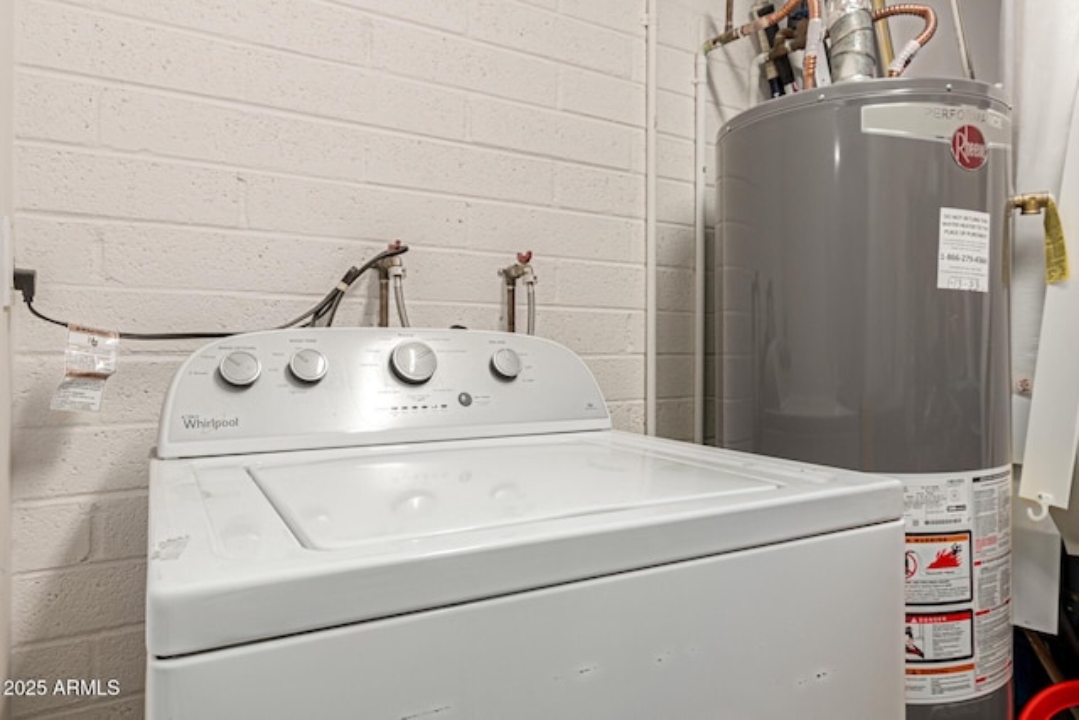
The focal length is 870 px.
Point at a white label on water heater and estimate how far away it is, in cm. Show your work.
Position in the image: (958, 584)
Opposite edges: (953, 700), (961, 472)
Size in pixels = √((961 - 953)² + (700 - 472)²) = 228 px
Real size ≈ 35.9 cm
Distance = focal length × real size / size in pixels = 870 × 35.9 / 228 = 137.0 cm
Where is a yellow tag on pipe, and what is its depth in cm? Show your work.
Position in the image: (1054, 247)
Opposite edges: (1051, 198), (1056, 282)
Size in pixels = √((1056 - 1051)² + (282 - 198)²) = 84 px
Real size ≈ 15.1 cm
Distance = focal length × real size / size in pixels = 870 × 15.1 / 84 = 156.4 cm
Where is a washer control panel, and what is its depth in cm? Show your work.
Position in the image: (373, 392)
Opposite edges: (167, 398), (592, 381)
Size in pixels = √((592 - 167)² + (398 - 381)²) = 425 px
Real size ≈ 63.3 cm
Distance = focal length × real size / size in pixels = 870 × 63.3 / 425 = 129.6 cm
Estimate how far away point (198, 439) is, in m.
1.17
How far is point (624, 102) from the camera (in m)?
1.89
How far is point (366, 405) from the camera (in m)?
1.29
